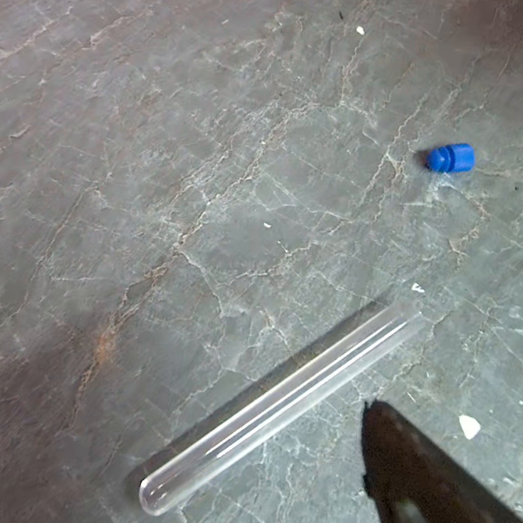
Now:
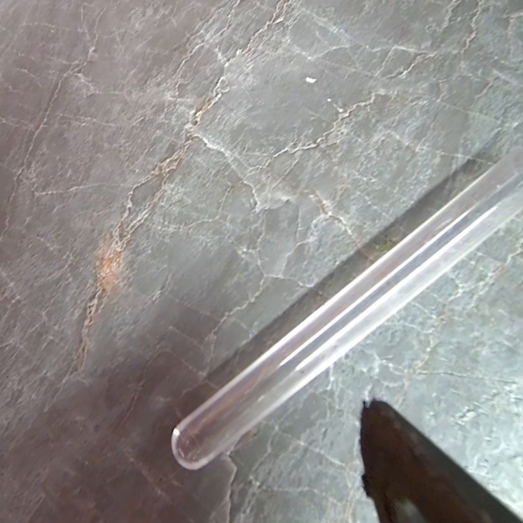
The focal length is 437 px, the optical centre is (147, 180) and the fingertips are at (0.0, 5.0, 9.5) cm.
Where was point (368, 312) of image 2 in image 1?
[293, 404]
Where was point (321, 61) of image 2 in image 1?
[275, 212]
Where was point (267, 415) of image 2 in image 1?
[214, 478]
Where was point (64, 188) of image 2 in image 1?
[75, 277]
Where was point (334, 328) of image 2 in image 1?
[269, 413]
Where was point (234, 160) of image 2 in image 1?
[207, 275]
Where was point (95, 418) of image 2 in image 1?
[78, 469]
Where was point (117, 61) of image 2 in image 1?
[128, 186]
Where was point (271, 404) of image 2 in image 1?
[218, 468]
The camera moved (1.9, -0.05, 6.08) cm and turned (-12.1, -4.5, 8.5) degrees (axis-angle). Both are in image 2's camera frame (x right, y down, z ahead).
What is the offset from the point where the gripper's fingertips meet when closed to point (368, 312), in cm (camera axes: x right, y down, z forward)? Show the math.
Same point in image 1: (293, 404)
Lens distortion: small, but non-square pixels can throw off triangulation
Depth by eye ≈ 14.4 cm
Right of the camera ≈ 7.3 cm
Down from the camera ≈ 4.1 cm
From the fingertips = (right, down, depth) - fingertips = (7.3, 4.1, 14.4) - (0.0, 5.0, 9.5) = (7.3, -0.9, 4.9) cm
Would closing now pinch that exact spot? no
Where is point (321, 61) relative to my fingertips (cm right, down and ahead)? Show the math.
Same point in image 1: (275, 212)
Lens distortion: small, but non-square pixels can throw off triangulation
Depth by eye ≈ 18.2 cm
Right of the camera ≈ 7.3 cm
Down from the camera ≈ -4.7 cm
From the fingertips = (right, down, depth) - fingertips = (7.3, -4.7, 18.2) - (0.0, 5.0, 9.5) = (7.3, -9.7, 8.7) cm
Would closing now pinch that exact spot? no
